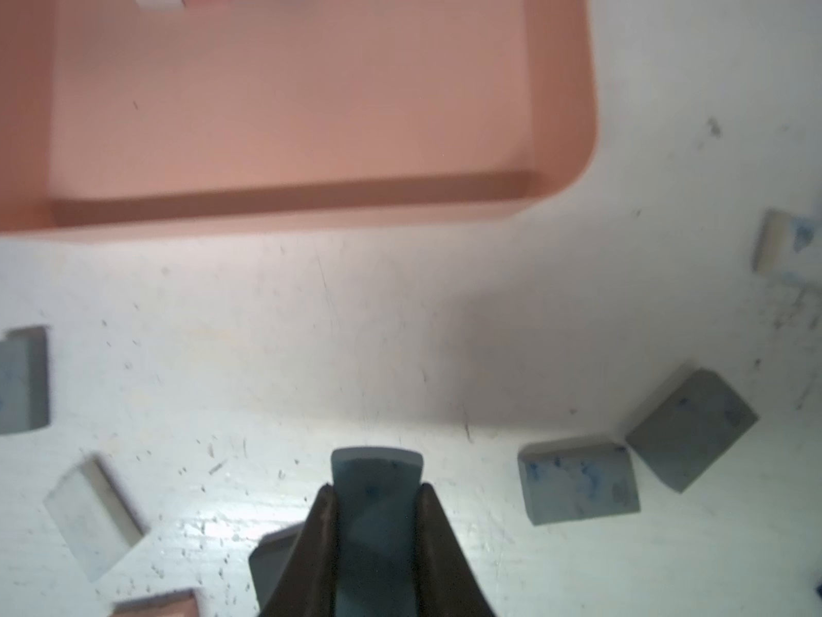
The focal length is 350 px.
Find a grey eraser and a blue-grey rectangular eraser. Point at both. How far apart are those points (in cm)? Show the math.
Grey eraser: at (692, 429), depth ≈ 14.4 cm
Blue-grey rectangular eraser: at (579, 483), depth ≈ 14.6 cm
Gap across the image ≈ 5.1 cm
Depth gap = 14.6 - 14.4 = 0.2 cm
Total distance = √(gap across the image² + depth gap²) = √(5.1² + 0.2²) = 5.1 cm
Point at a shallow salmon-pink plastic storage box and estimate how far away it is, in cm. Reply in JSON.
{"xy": [240, 114], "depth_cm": 17.9}
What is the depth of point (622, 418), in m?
0.155
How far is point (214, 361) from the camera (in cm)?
17.3
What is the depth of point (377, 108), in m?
0.173
